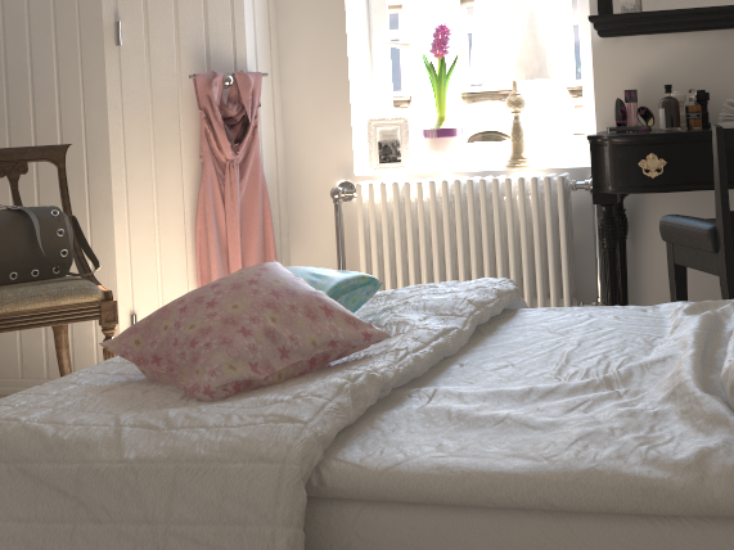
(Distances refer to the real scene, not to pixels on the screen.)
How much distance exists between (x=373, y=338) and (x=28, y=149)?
2.20 meters

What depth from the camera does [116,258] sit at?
13.4ft

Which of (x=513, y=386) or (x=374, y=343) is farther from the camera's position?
(x=374, y=343)

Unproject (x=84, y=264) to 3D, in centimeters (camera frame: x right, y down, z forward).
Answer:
(-90, -4, 376)

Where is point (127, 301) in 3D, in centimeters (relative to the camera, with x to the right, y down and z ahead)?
(-83, 8, 411)

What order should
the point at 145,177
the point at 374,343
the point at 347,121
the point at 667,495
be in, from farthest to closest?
the point at 347,121 → the point at 145,177 → the point at 374,343 → the point at 667,495

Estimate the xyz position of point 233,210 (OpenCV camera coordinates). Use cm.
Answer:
(-48, -24, 416)

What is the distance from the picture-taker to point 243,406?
1764mm

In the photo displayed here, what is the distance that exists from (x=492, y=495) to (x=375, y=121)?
302 cm

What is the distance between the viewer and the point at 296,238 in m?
4.54

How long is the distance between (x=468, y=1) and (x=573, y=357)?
8.54ft

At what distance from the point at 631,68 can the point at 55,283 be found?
6.80ft

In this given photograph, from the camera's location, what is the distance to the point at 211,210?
410cm

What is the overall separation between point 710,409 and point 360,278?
0.97m

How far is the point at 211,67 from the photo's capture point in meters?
4.13

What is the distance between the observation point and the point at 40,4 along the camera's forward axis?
158 inches

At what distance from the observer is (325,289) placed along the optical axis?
89.6 inches

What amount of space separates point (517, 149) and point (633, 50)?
578 millimetres

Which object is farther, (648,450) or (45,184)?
(45,184)

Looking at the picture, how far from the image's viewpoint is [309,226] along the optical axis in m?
4.51

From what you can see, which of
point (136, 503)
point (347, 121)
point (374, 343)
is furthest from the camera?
point (347, 121)

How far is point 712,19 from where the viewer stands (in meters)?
3.80
